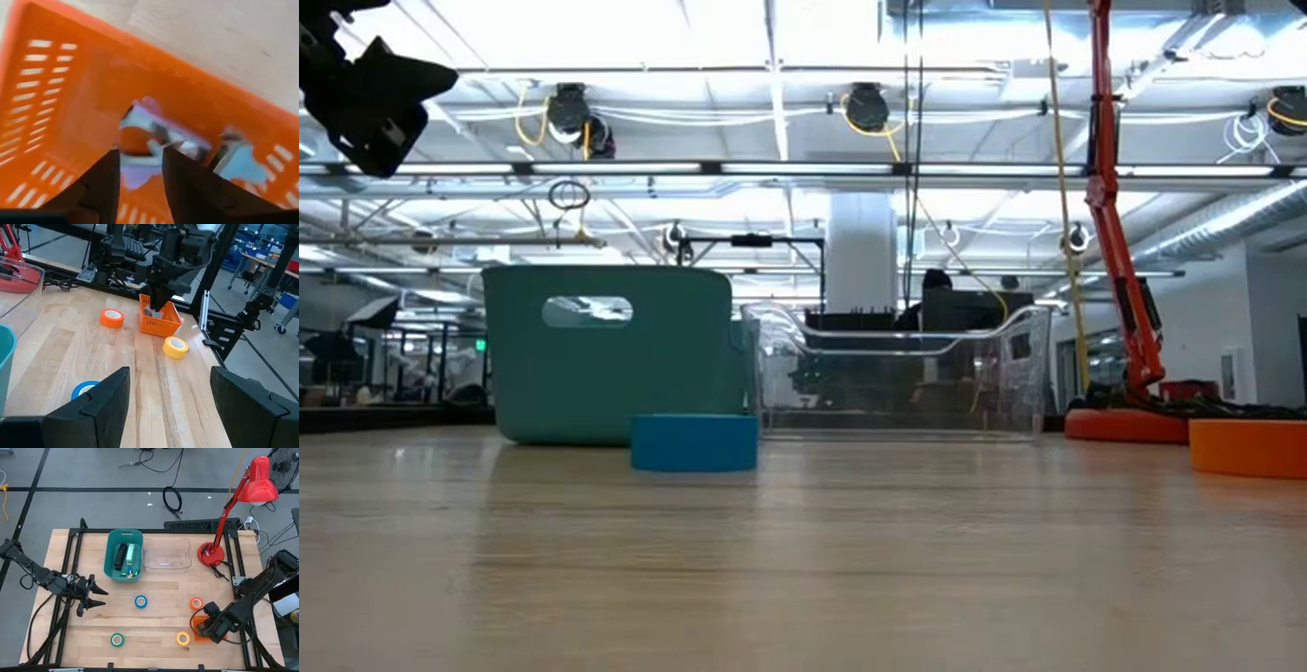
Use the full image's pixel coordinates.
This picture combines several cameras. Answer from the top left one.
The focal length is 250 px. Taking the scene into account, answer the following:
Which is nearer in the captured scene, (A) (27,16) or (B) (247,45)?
(A) (27,16)

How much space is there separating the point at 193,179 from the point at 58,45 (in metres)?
0.097

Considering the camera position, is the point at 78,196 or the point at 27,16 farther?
the point at 27,16

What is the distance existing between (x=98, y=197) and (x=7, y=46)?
7.6 centimetres

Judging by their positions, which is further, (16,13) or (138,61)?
(138,61)

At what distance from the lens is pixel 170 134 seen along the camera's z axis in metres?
0.135

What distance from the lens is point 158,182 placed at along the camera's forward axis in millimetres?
166

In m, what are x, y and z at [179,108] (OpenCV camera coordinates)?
(0.018, -0.002, 0.154)

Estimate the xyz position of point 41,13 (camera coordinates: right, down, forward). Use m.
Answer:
(-0.046, -0.042, 0.099)

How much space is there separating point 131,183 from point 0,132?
0.079 metres

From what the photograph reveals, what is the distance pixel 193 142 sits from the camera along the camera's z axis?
5.50 inches

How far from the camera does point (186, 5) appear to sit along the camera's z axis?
13.8cm

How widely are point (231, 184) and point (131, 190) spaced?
0.330ft

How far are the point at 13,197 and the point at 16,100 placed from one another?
0.057 metres

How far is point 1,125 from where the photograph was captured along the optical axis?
4.45 inches

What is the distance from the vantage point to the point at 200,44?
0.468 feet

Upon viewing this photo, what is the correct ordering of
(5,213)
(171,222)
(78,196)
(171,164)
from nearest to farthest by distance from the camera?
(5,213)
(78,196)
(171,164)
(171,222)

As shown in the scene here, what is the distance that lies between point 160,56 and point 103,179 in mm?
54

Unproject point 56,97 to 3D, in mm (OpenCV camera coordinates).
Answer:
(-59, -9, 149)

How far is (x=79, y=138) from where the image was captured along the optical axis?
0.165 m

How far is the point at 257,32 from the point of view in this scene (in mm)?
139

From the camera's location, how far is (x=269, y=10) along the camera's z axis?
0.444 ft

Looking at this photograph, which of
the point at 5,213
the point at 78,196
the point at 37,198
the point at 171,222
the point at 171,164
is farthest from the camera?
the point at 171,222
